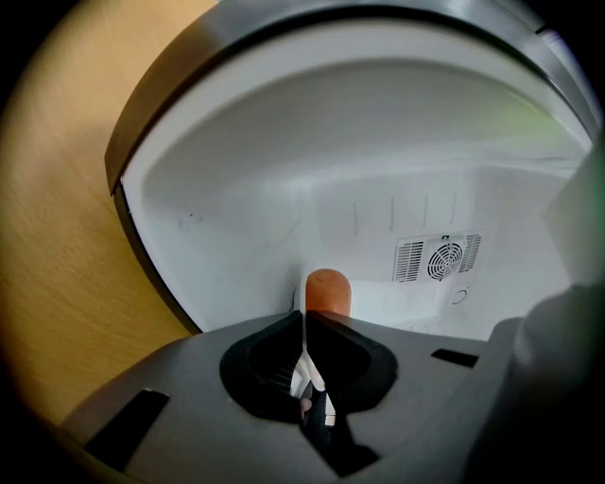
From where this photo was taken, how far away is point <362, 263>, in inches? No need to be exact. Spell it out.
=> Ten inches
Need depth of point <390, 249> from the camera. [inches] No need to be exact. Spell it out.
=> Nine inches
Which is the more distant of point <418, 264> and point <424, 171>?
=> Point <418, 264>
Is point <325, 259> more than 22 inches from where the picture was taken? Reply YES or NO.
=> NO
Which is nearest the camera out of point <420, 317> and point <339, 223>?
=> Point <339, 223>
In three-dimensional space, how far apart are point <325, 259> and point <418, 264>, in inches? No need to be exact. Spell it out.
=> Seven inches
